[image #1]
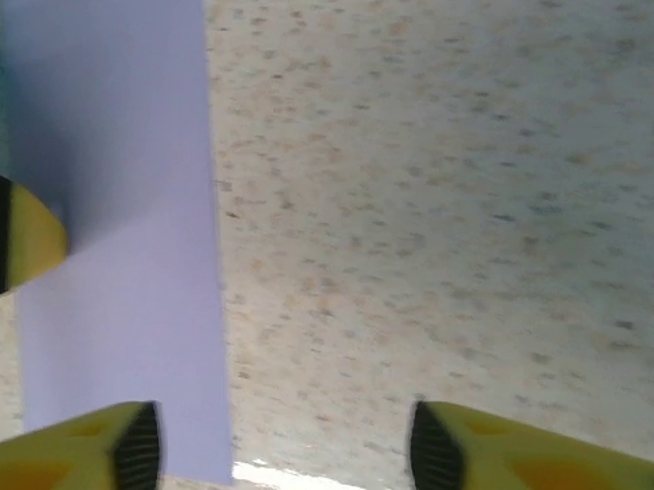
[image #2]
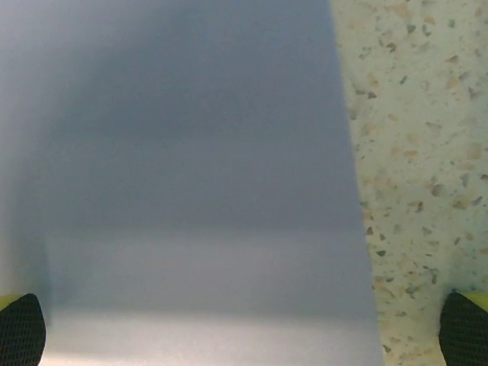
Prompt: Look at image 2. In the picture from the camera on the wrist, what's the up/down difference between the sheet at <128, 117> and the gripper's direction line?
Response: up: 4.2 centimeters

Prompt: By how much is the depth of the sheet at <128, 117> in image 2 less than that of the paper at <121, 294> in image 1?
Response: 11.6 centimeters

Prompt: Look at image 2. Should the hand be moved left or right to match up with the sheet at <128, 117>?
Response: left

